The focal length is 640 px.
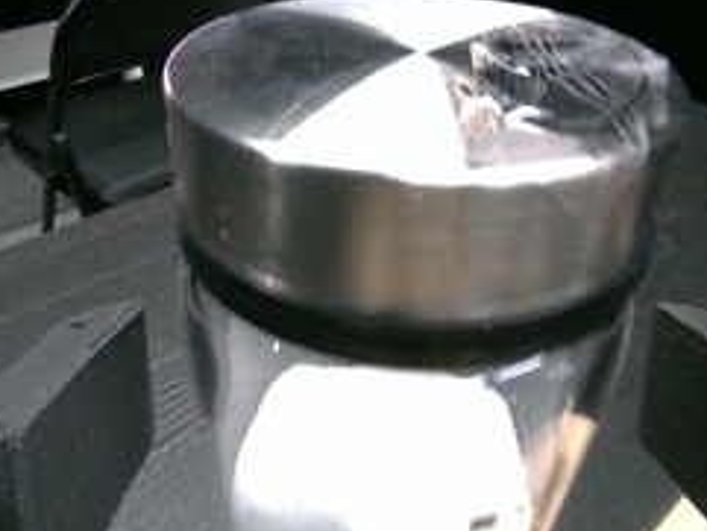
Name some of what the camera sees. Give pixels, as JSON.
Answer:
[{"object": "shiny metal lid", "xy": [406, 230]}]

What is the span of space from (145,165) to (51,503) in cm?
107.3

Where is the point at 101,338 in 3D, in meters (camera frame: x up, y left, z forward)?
(-0.010, 0.034, 0.084)

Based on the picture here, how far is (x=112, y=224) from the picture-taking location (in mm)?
242

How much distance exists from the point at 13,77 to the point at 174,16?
3.493 ft

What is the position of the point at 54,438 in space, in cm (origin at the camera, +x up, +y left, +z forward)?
(-2.0, 3.4, 7.0)

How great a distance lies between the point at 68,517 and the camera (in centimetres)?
7.3

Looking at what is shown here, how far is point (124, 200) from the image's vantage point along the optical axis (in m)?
1.042

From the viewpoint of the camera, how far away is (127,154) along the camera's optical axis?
1104 millimetres

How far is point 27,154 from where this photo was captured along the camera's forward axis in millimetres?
1117

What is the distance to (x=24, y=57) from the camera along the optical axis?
5.707 feet

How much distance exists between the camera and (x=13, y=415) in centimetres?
6.6

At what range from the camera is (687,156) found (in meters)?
0.281
